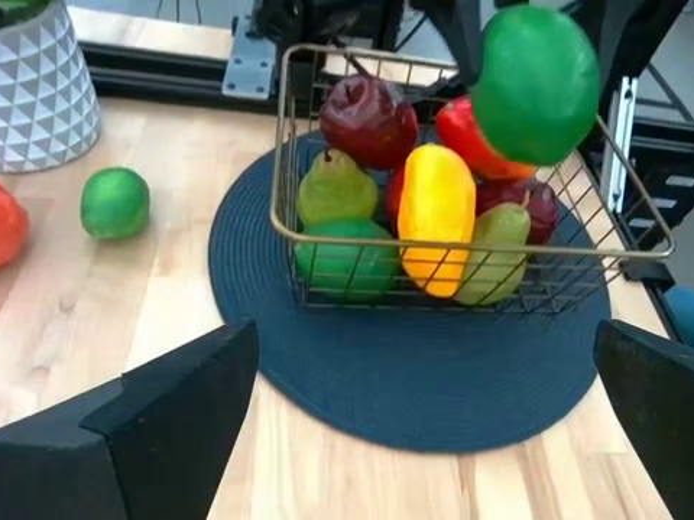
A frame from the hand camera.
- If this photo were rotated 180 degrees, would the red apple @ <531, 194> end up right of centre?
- no
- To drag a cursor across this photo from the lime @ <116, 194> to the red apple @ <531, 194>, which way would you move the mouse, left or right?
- right
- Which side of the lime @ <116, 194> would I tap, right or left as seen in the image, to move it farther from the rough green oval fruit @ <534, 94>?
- right
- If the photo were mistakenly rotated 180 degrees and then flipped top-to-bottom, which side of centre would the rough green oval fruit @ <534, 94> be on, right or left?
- left
